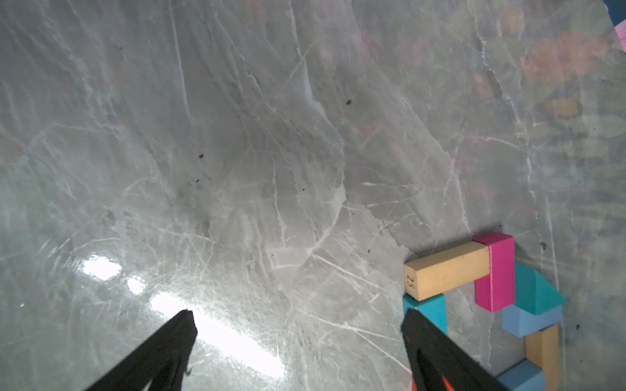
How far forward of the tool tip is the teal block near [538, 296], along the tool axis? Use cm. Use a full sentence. To be level with the teal block near [538, 296], the gripper must still advance 6.7 cm.
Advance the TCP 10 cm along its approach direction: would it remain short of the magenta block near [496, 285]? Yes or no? no
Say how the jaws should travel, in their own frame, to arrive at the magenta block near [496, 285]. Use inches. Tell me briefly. Move 6.6 in right, 2.6 in down and 3.0 in forward.
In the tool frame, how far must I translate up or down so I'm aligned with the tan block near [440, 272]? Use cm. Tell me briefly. Move 4.2 cm down.
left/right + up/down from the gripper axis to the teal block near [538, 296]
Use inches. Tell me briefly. Go 7.8 in right and 2.7 in down.
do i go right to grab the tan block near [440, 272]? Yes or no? yes
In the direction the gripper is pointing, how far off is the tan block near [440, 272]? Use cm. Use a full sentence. Counting only the direction the gripper points, the tan block near [440, 272] is ahead of the jaw tips by 6.8 cm.
